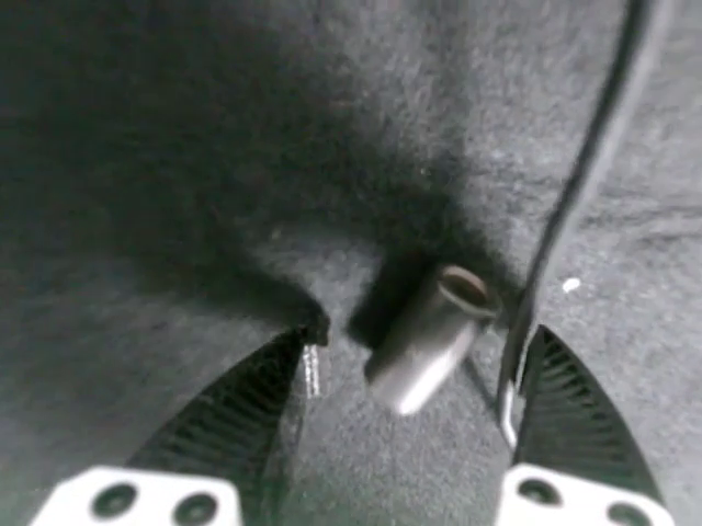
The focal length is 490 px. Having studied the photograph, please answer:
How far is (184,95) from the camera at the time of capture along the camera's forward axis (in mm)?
97

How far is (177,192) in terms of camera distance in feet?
0.353

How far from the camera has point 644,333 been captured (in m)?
0.133

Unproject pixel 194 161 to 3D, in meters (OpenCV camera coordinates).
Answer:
(-0.035, -0.021, 0.104)

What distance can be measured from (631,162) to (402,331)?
0.208 feet

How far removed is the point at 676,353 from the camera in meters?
0.137

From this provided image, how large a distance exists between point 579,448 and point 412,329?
45 millimetres

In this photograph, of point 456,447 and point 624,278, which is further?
point 456,447

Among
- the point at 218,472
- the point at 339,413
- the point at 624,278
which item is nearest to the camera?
the point at 218,472

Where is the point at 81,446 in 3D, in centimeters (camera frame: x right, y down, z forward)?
(-8.2, 5.4, 14.5)

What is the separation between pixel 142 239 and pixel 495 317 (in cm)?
8.4

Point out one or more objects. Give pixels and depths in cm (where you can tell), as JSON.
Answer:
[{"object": "cable", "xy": [581, 186]}, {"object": "grey sleeve", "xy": [433, 330], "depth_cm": 11.6}]

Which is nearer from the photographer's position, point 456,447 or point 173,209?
point 173,209

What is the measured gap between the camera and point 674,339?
0.134 metres

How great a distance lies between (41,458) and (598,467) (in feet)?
0.499

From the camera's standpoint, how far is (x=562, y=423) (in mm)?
90

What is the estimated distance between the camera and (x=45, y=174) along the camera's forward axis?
10.3cm

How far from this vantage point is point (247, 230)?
113mm
